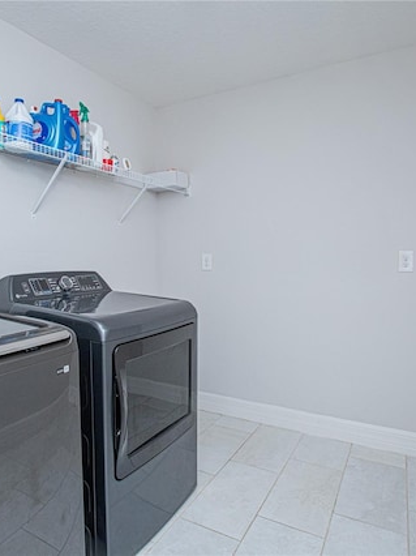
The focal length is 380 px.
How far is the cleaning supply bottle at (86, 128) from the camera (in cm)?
210.2
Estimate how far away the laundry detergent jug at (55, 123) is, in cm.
188.0
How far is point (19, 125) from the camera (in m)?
1.712
